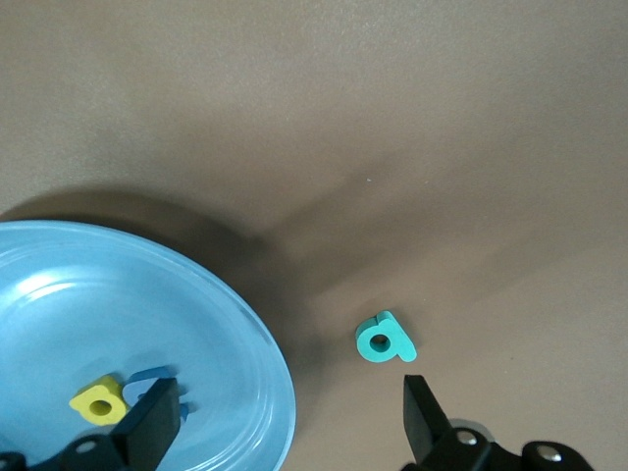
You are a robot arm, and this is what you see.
Question: how much up/down does the arm need to go, in the gripper's own frame, to face the medium-blue round shallow plate at column 99, row 301 straight on
(in centimeters)
Answer: up: 3.1 centimetres

Question: Does the medium-blue round shallow plate at column 99, row 301 lie on the left-hand or right-hand side of the gripper?
Answer: left

Question: How far away along the pointing direction is the medium-blue round shallow plate at column 99, row 301 from the gripper fingertips? (in centimeters)
Answer: 2.1 centimetres

